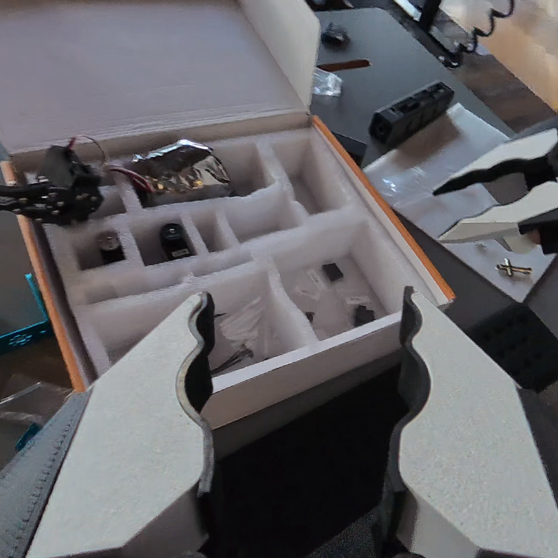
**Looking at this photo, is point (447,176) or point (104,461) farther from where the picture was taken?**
Point (447,176).

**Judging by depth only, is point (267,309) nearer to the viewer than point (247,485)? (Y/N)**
N.

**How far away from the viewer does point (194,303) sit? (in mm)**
126 mm.

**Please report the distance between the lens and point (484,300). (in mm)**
521 mm.

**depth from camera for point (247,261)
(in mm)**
427 mm.

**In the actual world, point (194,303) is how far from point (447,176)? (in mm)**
613 mm.

